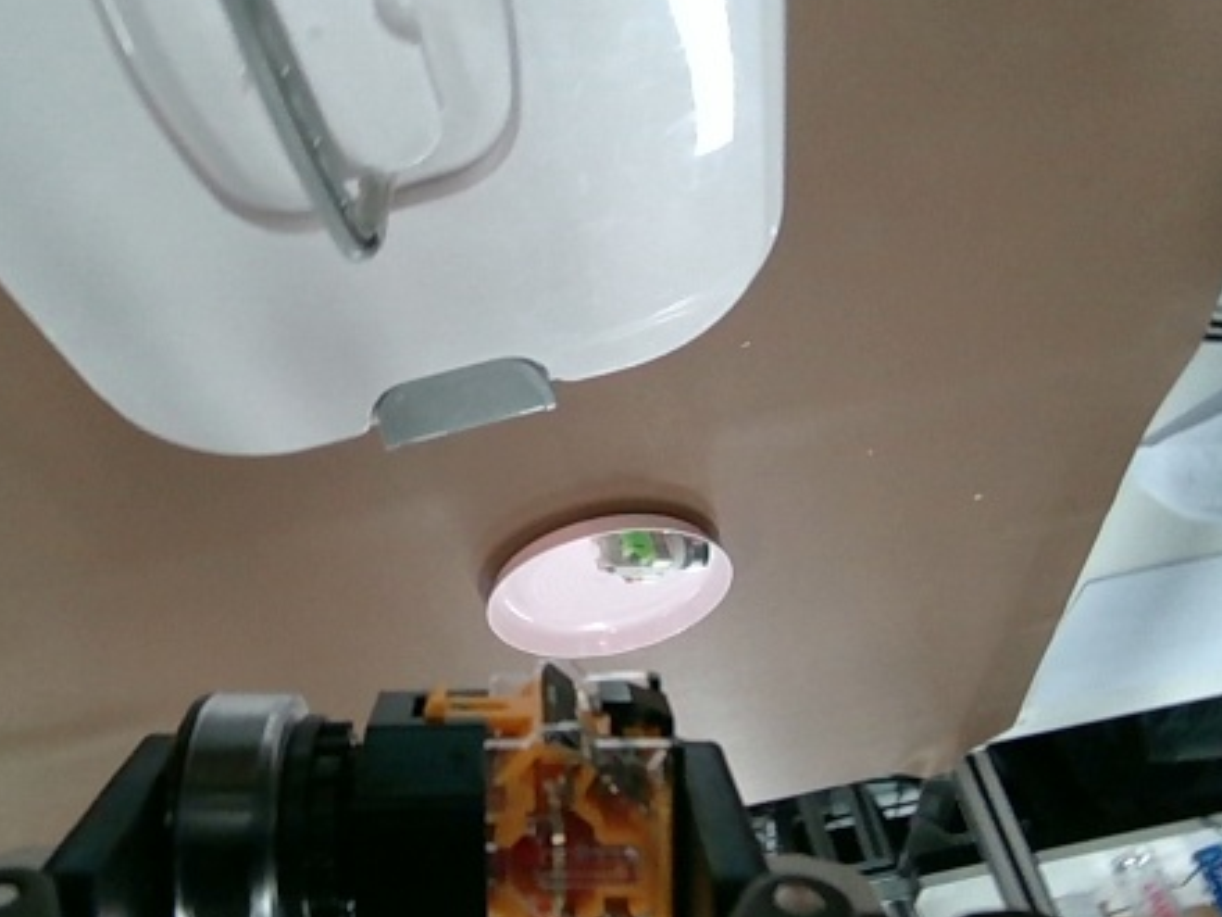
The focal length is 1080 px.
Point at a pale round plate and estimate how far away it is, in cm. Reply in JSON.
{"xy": [559, 607], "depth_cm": 81.0}
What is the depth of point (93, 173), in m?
0.291
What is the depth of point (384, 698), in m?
0.157
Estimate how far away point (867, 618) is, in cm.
93.8
